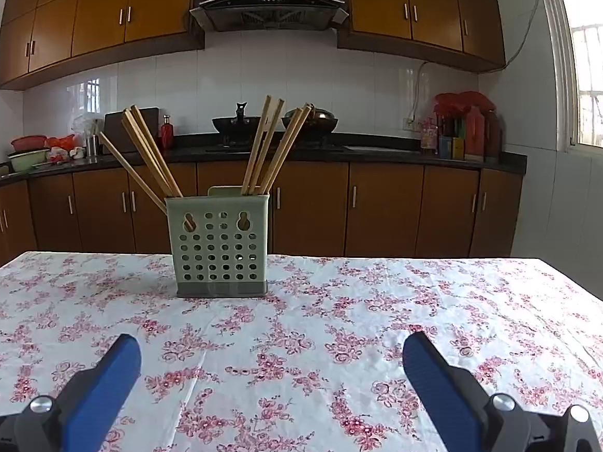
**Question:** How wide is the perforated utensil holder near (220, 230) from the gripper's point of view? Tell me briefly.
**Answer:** 0.125 m

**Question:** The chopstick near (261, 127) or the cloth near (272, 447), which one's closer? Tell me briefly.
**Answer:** The cloth, by the look of it.

